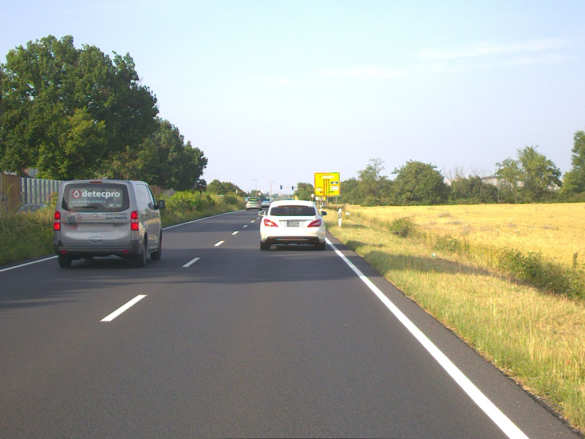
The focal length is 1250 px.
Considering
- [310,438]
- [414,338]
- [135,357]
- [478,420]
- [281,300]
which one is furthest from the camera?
[281,300]

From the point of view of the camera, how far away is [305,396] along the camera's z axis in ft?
31.8

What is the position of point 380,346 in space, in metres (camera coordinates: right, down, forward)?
(0.90, 1.29, 12.77)

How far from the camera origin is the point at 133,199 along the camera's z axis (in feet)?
82.2

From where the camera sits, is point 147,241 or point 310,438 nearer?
point 310,438

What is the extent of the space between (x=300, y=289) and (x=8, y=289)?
184 inches

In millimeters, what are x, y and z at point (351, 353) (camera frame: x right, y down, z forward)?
(571, 1283, 12047)

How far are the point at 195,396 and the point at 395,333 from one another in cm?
456

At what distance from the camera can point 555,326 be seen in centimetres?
1469

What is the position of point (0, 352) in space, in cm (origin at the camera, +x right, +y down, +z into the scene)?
(-282, 127, 1210)

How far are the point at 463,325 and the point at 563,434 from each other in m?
6.68

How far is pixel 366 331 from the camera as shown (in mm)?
14173

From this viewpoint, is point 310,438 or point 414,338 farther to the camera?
point 414,338

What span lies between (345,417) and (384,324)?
6.27m

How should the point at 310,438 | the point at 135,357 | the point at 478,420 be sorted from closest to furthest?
the point at 310,438, the point at 478,420, the point at 135,357

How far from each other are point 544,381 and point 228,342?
3.81 meters

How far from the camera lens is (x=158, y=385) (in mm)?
10108

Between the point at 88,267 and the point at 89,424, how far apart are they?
18.2 m

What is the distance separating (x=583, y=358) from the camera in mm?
11540

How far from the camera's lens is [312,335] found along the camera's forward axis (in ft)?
44.8

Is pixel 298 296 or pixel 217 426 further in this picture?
pixel 298 296

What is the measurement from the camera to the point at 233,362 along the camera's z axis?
11.4 meters

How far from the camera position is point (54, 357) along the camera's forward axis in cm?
1192
